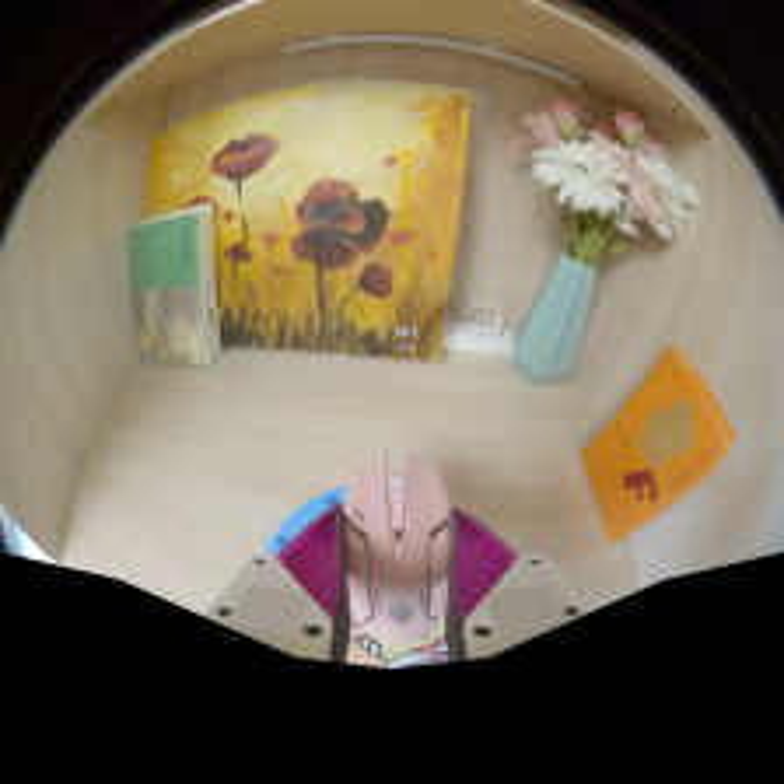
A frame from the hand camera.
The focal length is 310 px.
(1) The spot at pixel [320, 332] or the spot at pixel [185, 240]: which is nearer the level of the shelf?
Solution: The spot at pixel [320, 332].
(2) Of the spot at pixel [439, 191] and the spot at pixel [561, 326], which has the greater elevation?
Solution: The spot at pixel [439, 191].
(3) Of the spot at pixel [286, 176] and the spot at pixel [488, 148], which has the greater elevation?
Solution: The spot at pixel [488, 148].
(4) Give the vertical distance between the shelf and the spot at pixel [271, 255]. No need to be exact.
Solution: Approximately 145 millimetres.
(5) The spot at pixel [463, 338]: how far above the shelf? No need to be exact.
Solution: Approximately 21 millimetres.
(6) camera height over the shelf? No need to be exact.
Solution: Approximately 284 millimetres.
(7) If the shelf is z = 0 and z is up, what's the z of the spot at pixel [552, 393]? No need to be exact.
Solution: Approximately 0 millimetres.
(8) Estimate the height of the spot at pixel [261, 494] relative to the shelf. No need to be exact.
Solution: Approximately 0 millimetres.
